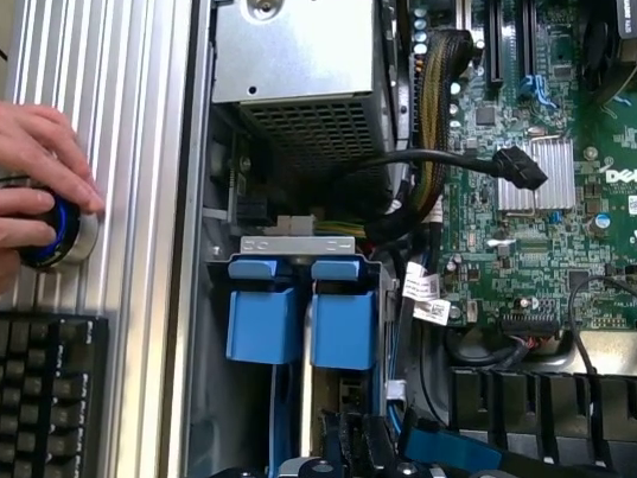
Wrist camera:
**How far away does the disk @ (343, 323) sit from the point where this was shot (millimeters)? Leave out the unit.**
168

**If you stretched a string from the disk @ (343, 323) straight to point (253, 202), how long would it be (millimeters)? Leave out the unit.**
68

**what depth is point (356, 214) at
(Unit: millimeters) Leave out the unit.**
301

